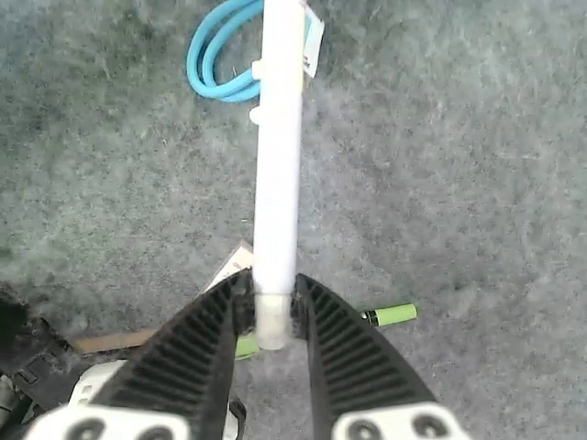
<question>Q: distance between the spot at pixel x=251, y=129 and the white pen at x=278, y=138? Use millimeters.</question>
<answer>Around 117 mm.</answer>
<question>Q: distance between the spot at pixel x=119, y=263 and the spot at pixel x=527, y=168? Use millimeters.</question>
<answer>Around 254 mm.</answer>
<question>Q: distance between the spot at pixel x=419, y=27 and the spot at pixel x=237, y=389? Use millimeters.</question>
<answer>Around 243 mm.</answer>
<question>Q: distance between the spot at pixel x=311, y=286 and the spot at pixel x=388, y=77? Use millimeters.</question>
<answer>Around 157 mm.</answer>
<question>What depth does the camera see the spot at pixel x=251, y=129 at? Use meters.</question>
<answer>Around 0.234 m.</answer>
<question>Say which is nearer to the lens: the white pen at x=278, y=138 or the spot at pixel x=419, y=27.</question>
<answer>The white pen at x=278, y=138.</answer>
